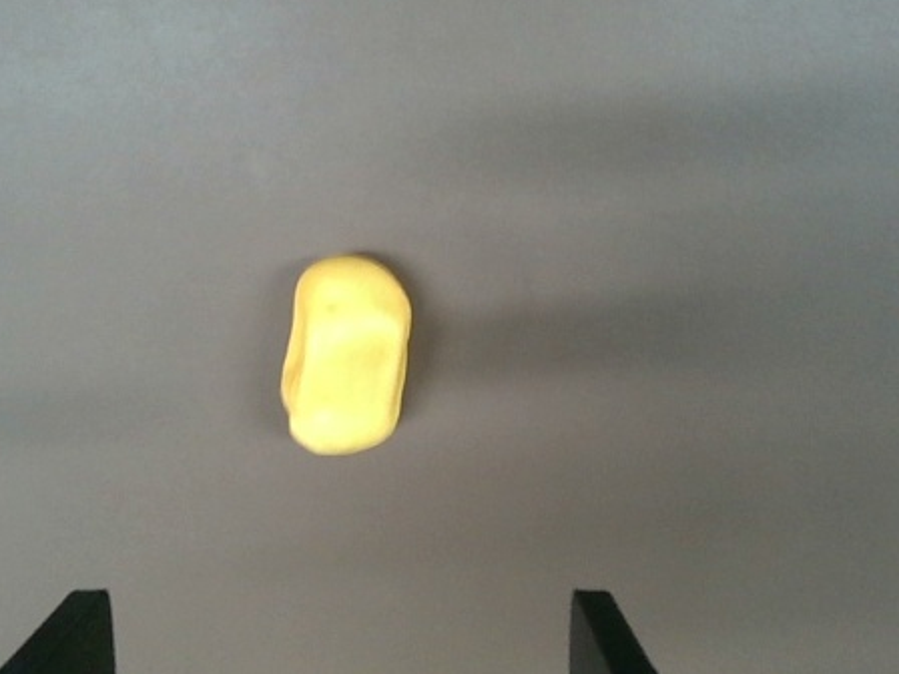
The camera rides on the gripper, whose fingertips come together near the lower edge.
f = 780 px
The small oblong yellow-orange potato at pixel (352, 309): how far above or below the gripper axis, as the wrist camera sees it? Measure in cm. 6.3 cm up.
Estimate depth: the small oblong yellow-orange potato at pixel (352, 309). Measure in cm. Around 35.0 cm.
